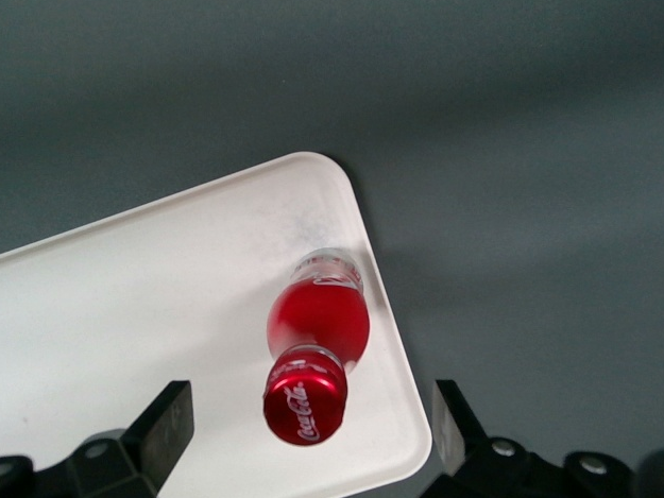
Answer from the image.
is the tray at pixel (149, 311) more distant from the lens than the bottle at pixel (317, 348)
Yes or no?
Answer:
Yes.
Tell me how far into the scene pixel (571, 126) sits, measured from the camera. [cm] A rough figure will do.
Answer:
30 cm.
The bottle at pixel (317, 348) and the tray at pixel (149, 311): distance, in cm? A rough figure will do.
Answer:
21 cm.
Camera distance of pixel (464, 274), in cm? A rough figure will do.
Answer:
31 cm.
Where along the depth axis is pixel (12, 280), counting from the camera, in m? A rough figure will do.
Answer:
0.31 m.
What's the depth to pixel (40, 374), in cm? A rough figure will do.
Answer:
32 cm.
